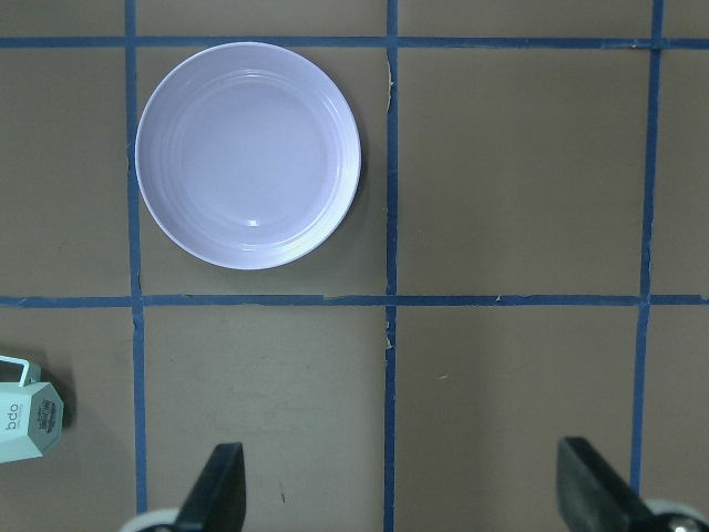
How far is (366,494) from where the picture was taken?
50.4cm

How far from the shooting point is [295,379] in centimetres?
49.7

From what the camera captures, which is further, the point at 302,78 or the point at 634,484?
the point at 634,484

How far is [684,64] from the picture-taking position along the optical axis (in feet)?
1.568

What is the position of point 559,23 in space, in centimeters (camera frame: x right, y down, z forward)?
(18.8, -22.7, 47.6)

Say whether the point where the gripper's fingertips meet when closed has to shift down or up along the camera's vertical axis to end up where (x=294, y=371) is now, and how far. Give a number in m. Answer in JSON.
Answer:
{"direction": "down", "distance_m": 0.043}

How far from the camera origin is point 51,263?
0.490 meters

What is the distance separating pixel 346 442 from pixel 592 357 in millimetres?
252

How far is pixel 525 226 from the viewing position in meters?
0.488

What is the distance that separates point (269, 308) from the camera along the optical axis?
1.617 ft

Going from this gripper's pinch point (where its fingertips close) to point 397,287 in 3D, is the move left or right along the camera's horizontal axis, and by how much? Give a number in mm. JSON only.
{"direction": "right", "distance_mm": 26}

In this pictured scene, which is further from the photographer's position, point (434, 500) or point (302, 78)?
point (434, 500)

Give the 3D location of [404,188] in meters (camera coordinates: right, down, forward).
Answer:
(0.045, -0.075, 0.486)

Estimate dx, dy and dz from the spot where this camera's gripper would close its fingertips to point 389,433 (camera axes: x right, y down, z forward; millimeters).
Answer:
(19, 104, 340)

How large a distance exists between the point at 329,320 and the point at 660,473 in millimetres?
359

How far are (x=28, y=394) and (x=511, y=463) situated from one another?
450 mm

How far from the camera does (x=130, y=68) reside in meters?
0.479

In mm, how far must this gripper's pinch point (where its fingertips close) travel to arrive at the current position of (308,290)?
339

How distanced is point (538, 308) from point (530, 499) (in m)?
0.189

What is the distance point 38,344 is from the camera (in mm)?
495

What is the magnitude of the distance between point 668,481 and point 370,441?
29.7 cm

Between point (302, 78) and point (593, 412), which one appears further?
point (593, 412)

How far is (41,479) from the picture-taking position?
1.654 ft

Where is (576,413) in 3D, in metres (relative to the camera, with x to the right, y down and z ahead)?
(0.213, 0.142, 0.499)

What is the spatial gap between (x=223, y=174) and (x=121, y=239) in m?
0.116
